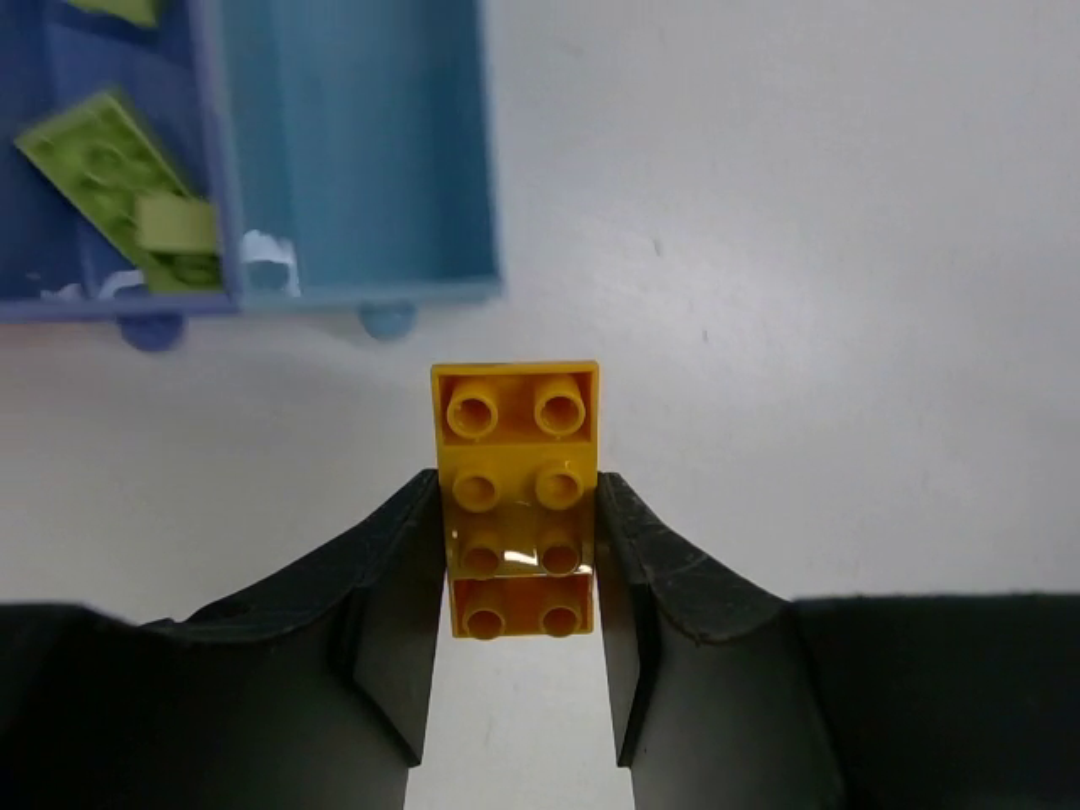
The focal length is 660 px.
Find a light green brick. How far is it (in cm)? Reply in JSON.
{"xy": [95, 151], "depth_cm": 20.8}
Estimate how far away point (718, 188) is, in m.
0.269
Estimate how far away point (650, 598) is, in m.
0.078
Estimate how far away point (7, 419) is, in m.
0.239
